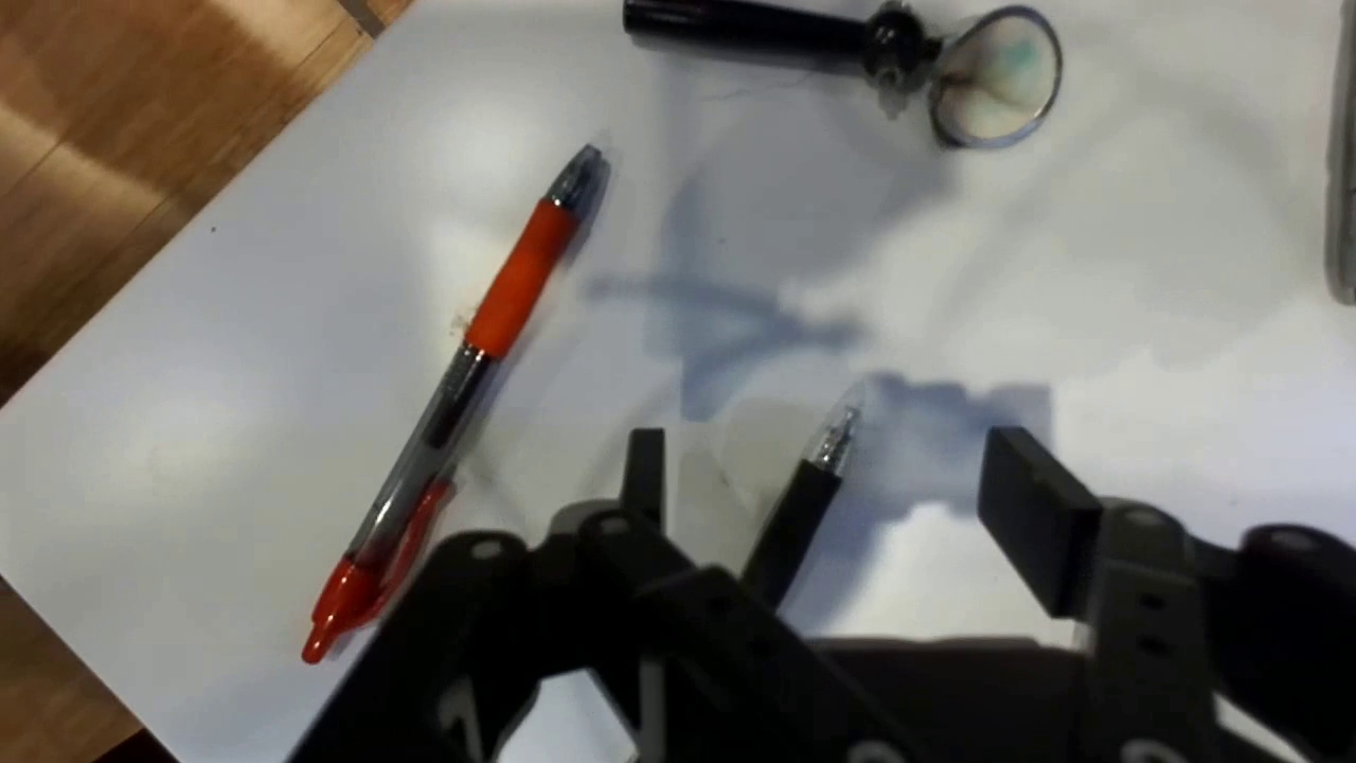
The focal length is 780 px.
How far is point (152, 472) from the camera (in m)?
0.201
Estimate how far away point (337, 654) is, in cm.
20.2
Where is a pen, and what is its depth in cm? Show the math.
Location: (374, 565)
Opposite edges: (324, 655), (600, 154)
Size in the image = sqrt((600 - 324)^2 + (655 - 154)^2) = 572 px
Real size: about 14.2 cm
Distance from the camera = focal length * real size / size in the image = 780 * 14.2 / 572 = 19.4 cm
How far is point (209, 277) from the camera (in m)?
0.198
